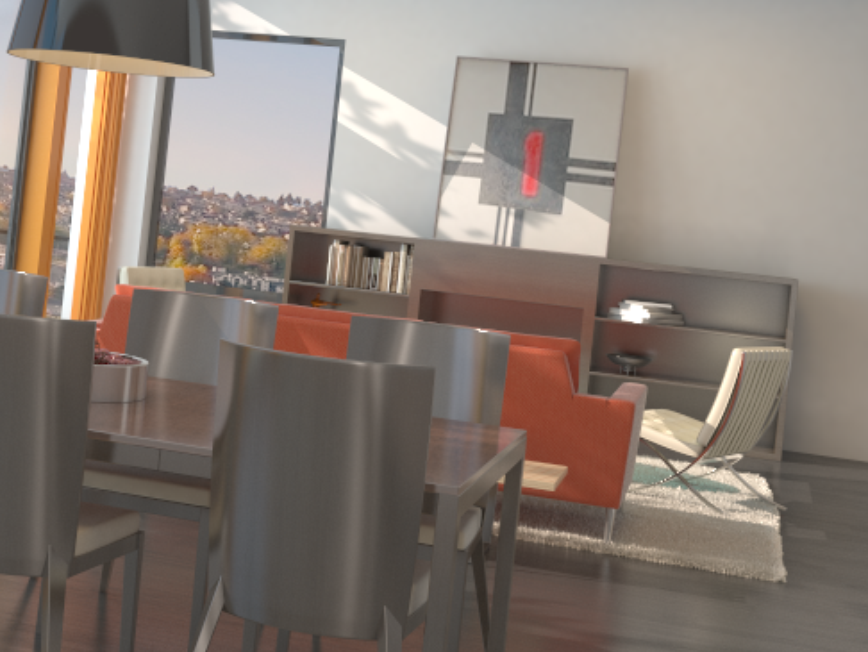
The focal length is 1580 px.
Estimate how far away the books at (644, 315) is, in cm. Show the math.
Opposite edges: (606, 313), (684, 318)
Real size ~ 52.1 cm
Apparent size = sqrt((684 - 606)**2 + (318 - 313)**2) = 78 px
Depth = focal length * real size / apparent size = 1580 * 52.1 / 78 = 1055.4 cm
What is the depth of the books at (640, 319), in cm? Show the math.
Opposite edges: (608, 316), (684, 320)
Real size ~ 51.1 cm
Apparent size = sqrt((684 - 608)**2 + (320 - 316)**2) = 76 px
Depth = focal length * real size / apparent size = 1580 * 51.1 / 76 = 1062.3 cm
